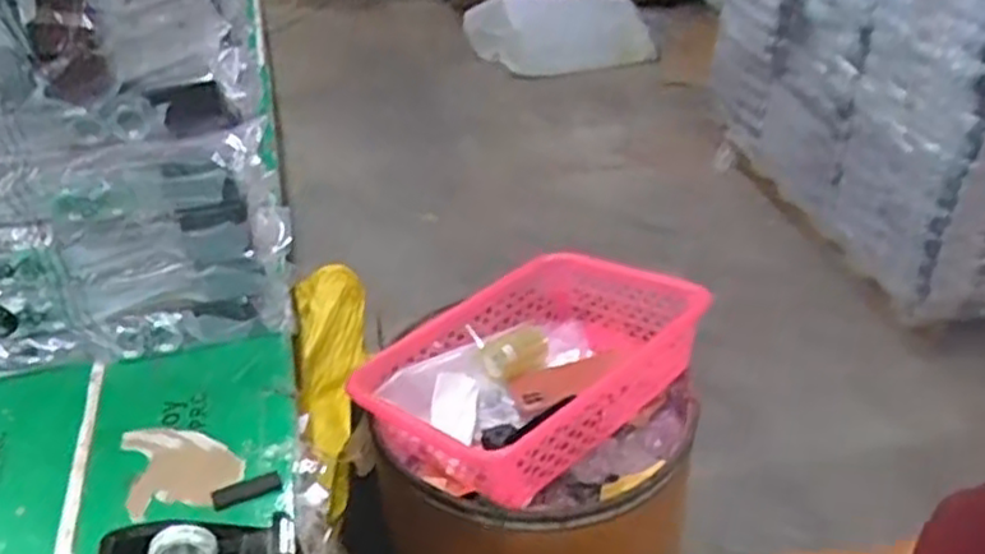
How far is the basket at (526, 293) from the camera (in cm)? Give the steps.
Edges: (420, 460), (653, 272)
Physical span ≈ 33.2 cm
Span in pixels = √((653 - 420)² + (460 - 272)²) = 299 px
Focal length ≈ 840 px
Depth = focal length · physical span / span in pixels = 840 · 33.2 / 299 = 93.3 cm
